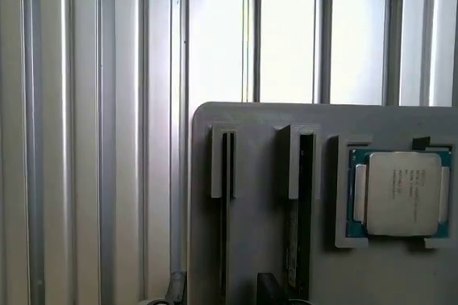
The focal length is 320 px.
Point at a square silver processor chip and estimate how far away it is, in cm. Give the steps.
Position in the image: (403, 183)
Endpoints: (401, 235), (405, 151)
Size in pixels = √((405 - 401)² + (235 - 151)²) = 84 px
Physical size ≈ 4.2 cm
Depth = focal length · physical size / size in pixels = 320 · 4.2 / 84 = 16.0 cm
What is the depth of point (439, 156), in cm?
16.0
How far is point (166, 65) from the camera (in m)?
0.175
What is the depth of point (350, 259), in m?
0.173
